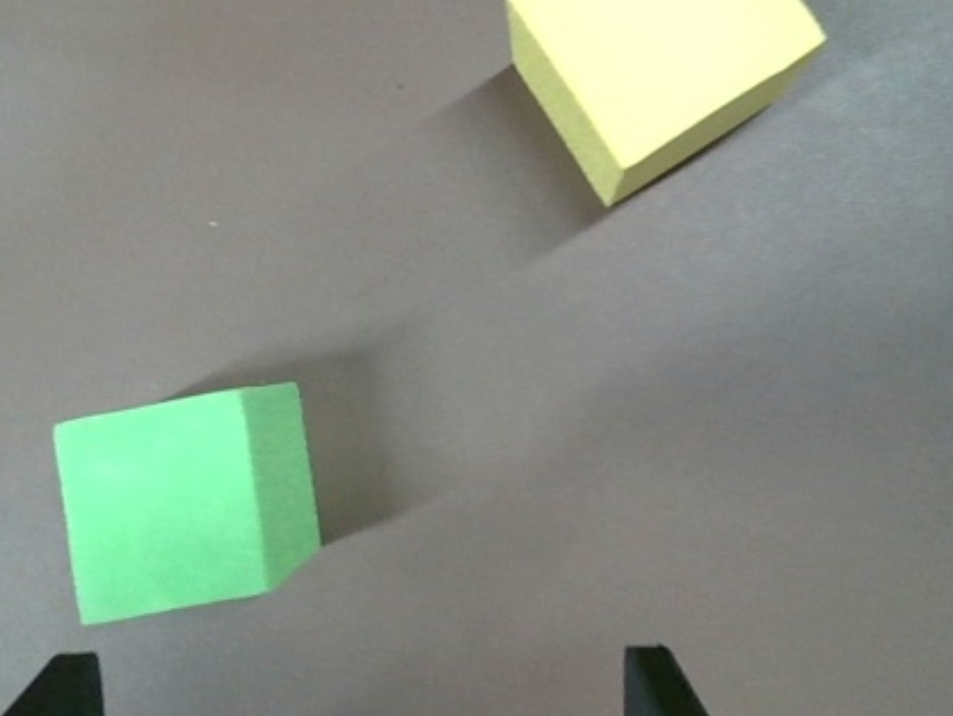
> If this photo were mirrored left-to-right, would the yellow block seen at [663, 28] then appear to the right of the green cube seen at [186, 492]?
no
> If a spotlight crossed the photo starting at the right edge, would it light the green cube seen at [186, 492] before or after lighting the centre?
after
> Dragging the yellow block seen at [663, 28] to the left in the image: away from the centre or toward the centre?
toward the centre
